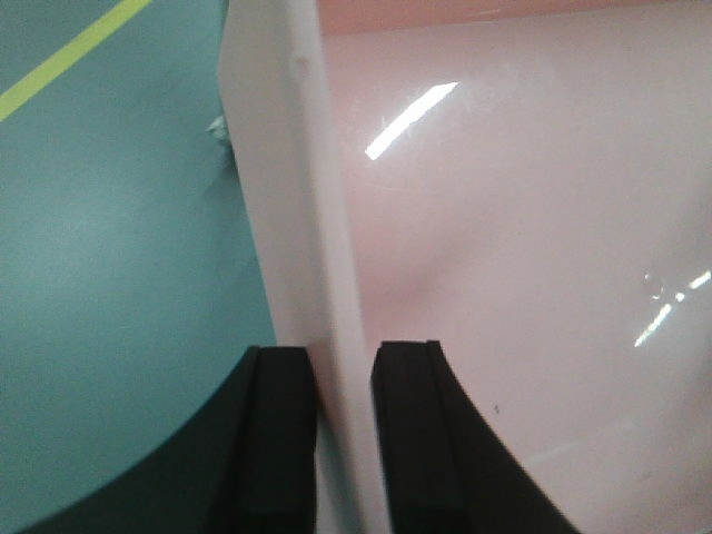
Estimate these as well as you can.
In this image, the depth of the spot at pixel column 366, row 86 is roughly 0.20m.
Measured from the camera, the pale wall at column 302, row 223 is 0.11m away.
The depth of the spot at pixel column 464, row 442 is 0.08m.
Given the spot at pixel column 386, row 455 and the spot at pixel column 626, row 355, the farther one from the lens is the spot at pixel column 626, row 355.
